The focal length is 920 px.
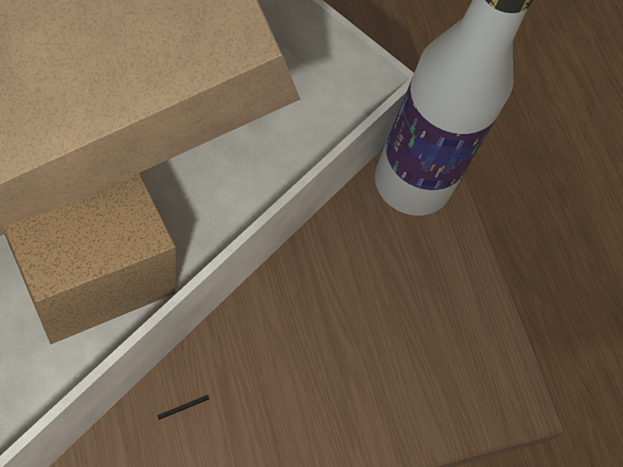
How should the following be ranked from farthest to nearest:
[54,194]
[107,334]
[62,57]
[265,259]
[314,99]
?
[314,99], [265,259], [107,334], [54,194], [62,57]

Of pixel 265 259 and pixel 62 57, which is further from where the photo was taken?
pixel 265 259

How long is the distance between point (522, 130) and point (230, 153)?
1.118 m

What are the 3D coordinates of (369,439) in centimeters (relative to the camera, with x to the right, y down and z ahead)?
(3.8, 13.5, 60.2)

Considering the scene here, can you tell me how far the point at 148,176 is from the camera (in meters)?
0.660

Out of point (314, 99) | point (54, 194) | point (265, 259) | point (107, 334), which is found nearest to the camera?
point (54, 194)

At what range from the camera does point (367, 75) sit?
0.673m

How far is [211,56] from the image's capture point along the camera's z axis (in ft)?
1.594

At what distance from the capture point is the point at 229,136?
0.683 meters

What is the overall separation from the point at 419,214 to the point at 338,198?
6.1cm

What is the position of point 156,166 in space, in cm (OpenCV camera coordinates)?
(-11.2, -4.9, 66.4)

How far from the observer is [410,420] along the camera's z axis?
61.2 cm

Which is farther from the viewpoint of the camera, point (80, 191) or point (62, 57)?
point (80, 191)

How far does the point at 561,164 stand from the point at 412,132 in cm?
114.2

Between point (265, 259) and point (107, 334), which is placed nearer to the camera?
point (107, 334)

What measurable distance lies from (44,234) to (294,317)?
17.9cm

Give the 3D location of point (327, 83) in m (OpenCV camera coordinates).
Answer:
(0.012, -0.117, 0.716)

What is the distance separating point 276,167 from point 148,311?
14.4cm

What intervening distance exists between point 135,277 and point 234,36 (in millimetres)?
168

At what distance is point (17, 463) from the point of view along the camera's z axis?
1.672 feet

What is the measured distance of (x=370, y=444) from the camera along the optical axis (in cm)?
60.1

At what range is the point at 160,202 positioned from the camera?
0.652m

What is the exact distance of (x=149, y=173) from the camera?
0.661 meters
